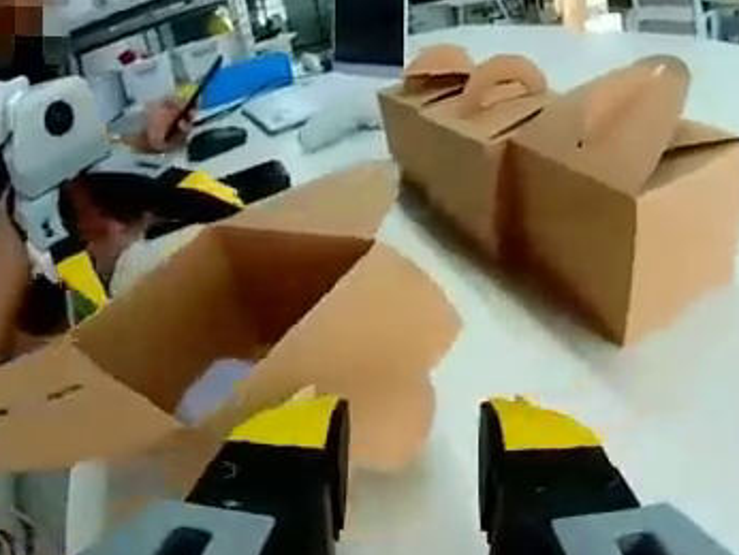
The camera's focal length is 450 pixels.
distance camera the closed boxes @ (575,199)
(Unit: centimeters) 18.5 cm
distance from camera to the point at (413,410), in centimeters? 16.1 cm
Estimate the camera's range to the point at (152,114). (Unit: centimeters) 74.3 cm
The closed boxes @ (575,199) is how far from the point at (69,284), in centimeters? 24.9 cm
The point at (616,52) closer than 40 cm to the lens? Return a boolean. false
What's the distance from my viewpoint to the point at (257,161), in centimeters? 56.3 cm
